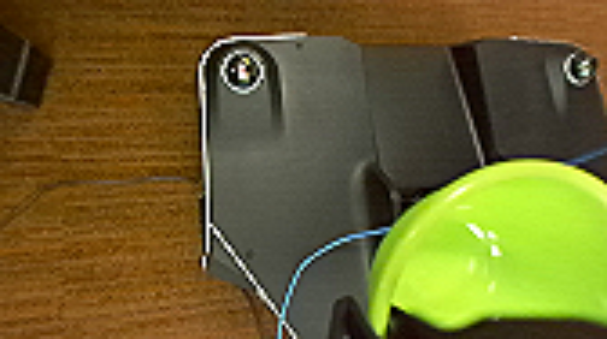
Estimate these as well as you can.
Check: pixel 467,73 nearer than 10 inches to camera?
A: No B: Yes
A
How far away from the viewer does pixel 1,311 sit?
A: 23.6 inches B: 5.4 inches C: 11.3 inches D: 2.6 inches
A
Pixel 413,66 or pixel 102,315, farther from camera?
A: pixel 413,66 B: pixel 102,315
B
